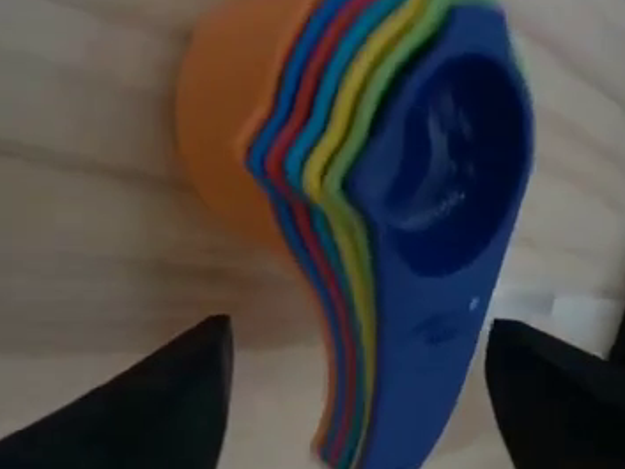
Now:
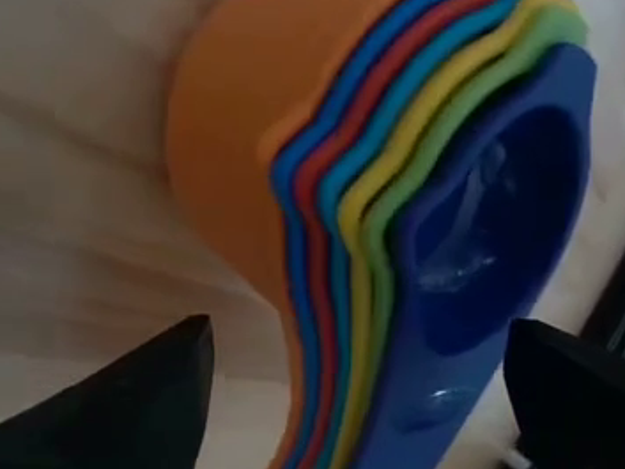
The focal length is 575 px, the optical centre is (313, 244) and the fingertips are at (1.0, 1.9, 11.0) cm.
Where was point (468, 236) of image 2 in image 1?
[444, 178]
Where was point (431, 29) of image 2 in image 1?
[347, 20]
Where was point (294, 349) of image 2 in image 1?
[315, 304]
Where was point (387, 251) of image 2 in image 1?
[350, 206]
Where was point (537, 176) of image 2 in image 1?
[486, 114]
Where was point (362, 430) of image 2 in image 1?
[377, 362]
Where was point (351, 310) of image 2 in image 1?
[341, 261]
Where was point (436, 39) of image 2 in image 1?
[353, 27]
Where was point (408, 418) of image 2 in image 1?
[418, 339]
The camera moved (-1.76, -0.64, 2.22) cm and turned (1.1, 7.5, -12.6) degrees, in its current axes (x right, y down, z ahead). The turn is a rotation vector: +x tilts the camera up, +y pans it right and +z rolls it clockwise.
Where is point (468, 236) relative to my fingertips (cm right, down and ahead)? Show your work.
Same point in image 1: (444, 178)
Lens distortion: small
Corrected for the turn = (444, 178) rotated by (-1.1, -7.5, 12.6) degrees = (377, 212)
Shift in x = 377 − 468 = -91 px
Pixels from centre = 377 − 313 = 64 px
Depth = (focal length × move right − pixels from centre × move ahead) / shift = (575 × (-1.76) − 64 × 2.22) / (-91) = (-1012 − 142.08) / (-91) = -1154.08 / (-91) = 12.7 cm
Right of the camera = (x − centre x) × depth / focal length = (468 − 313) × 12.7 / 575 = 3.4 cm
Down from the camera = (y − centre y) × depth / focal length = (236 − 244) × 12.7 / 575 = -0.2 cm
From the fingertips = (right, down, depth) − fingertips = (3.4, -0.2, 12.7) − (1.0, 1.9, 11.0) = (2.4, -2.1, 1.7) cm
Between the fingers? no
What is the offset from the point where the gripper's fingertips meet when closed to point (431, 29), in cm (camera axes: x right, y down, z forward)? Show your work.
Same point in image 1: (347, 20)
Lens distortion: small
Corrected for the turn = (347, 20) rotated by (-1.1, -7.5, 12.6) degrees = (319, 38)
Shift in x = 319 − 431 = -112 px
Pixels from centre = 319 − 313 = 6 px
Depth = (focal length × move right − pixels from centre × move ahead) / shift = (575 × (-1.76) − 6 × 2.22) / (-112) = (-1012 − 13.32) / (-112) = -1025.32 / (-112) = 9.2 cm
Right of the camera = (x − centre x) × depth / focal length = (431 − 313) × 9.2 / 575 = 1.9 cm
Down from the camera = (y − centre y) × depth / focal length = (29 − 244) × 9.2 / 575 = -3.4 cm
From the fingertips = (right, down, depth) − fingertips = (1.9, -3.4, 9.2) − (1.0, 1.9, 11.0) = (0.9, -5.3, -1.8) cm
Between the fingers? no
